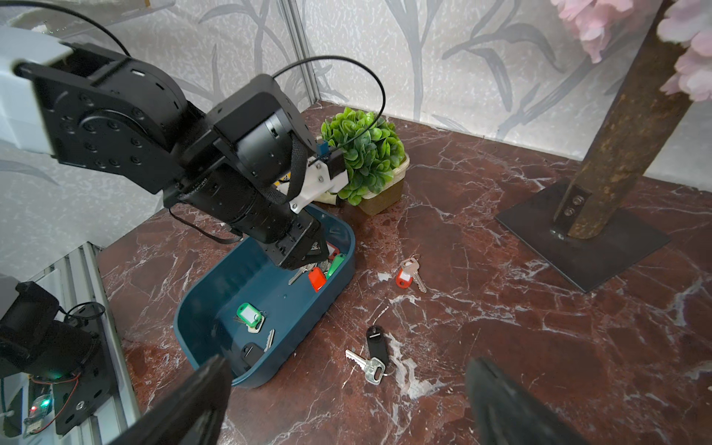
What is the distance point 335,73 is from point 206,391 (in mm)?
824

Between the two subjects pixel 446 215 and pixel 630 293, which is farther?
pixel 446 215

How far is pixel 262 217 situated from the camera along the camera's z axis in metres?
0.258

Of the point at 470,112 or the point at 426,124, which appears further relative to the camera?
the point at 426,124

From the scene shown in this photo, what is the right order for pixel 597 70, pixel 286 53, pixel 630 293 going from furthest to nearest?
pixel 286 53 > pixel 597 70 > pixel 630 293

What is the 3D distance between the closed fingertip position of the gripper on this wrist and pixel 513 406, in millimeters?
52

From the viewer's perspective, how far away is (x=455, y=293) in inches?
13.28

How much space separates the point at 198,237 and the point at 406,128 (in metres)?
0.519

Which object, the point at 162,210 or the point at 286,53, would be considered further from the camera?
the point at 286,53

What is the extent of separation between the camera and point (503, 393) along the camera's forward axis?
0.074 metres

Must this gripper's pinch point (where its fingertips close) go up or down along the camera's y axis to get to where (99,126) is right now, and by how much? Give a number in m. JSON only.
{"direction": "up", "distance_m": 0.108}

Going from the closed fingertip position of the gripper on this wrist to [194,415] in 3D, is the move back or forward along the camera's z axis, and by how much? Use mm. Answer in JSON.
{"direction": "back", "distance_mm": 21}

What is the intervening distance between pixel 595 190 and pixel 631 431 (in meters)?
0.223

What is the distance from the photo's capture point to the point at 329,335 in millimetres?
337

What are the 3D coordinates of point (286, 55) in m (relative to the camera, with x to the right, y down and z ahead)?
(-0.185, -0.476, 0.758)

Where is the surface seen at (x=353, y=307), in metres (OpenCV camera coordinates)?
(0.008, 0.111, 0.354)

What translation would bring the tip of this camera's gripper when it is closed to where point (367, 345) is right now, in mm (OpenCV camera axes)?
(24, 94, 223)

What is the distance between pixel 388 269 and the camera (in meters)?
0.381

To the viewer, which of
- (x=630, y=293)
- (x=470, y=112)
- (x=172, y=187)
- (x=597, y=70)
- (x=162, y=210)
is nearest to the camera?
(x=172, y=187)

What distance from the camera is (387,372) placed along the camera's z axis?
0.296 m

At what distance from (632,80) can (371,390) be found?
385 millimetres

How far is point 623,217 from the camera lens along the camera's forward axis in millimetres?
349

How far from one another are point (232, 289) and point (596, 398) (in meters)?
0.457

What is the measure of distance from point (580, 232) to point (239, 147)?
1.391 feet

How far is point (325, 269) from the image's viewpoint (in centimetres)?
39.9

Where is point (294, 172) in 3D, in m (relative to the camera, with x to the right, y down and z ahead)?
(-0.047, -0.042, 0.218)

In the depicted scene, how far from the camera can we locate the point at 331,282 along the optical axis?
314 mm
